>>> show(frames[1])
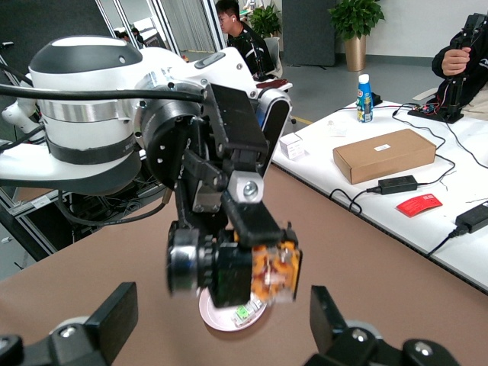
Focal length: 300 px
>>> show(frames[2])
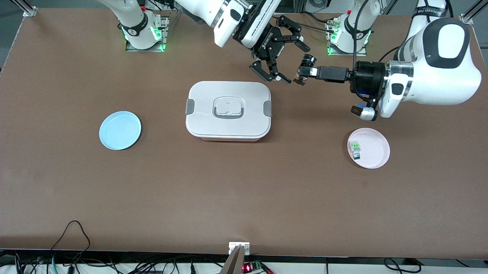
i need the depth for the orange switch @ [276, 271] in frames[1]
19.3 cm.
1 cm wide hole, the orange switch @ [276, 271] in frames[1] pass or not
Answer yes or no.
No.
